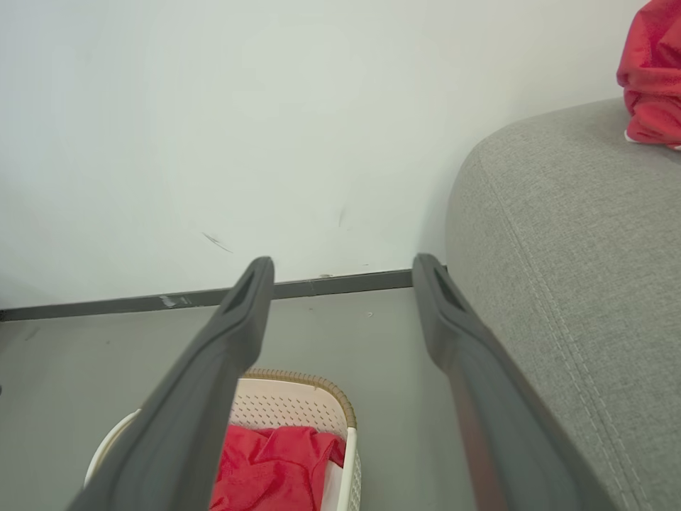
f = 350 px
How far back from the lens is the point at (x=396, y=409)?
20.8 inches.
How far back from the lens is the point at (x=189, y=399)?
2.6 inches.
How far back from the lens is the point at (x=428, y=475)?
17.9 inches.
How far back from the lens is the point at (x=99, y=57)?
17.7 inches.
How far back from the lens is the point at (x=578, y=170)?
10.8 inches.
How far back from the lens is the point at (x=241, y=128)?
19.8 inches.
